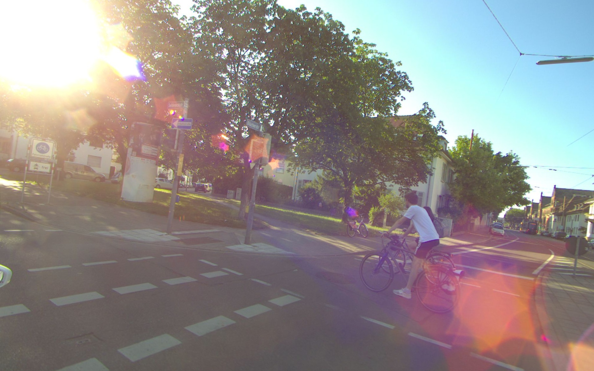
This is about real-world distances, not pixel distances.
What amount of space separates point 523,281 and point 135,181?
15.3 meters

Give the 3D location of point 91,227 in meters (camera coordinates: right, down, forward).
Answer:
(-5.78, 0.90, 8.52)

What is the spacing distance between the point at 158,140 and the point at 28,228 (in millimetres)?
7836

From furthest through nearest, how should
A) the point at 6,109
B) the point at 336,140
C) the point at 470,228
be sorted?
the point at 470,228 > the point at 6,109 > the point at 336,140

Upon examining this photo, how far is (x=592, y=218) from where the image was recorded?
59.8 meters

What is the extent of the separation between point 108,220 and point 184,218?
2690mm

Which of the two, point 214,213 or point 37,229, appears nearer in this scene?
point 37,229

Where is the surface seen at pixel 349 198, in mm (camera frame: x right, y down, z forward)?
(3718, 329, 22061)

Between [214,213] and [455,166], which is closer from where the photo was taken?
[214,213]

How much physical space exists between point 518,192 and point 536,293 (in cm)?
3909

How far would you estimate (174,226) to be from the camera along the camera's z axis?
400 inches

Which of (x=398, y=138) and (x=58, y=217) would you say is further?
(x=398, y=138)

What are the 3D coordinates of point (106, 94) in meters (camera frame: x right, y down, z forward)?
(-9.35, -4.70, 14.92)

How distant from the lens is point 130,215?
11.3 metres

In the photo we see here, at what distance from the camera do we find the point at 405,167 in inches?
702

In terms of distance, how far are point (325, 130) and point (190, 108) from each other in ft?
17.9

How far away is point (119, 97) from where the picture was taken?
1549 centimetres

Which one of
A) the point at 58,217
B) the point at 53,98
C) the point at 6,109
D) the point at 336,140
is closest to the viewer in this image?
the point at 58,217

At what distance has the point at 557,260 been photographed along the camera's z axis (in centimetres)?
1706

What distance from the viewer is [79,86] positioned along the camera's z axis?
52.3 feet

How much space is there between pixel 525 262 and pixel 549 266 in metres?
0.97

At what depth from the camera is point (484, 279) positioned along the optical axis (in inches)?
339

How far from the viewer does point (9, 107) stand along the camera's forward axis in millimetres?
20480
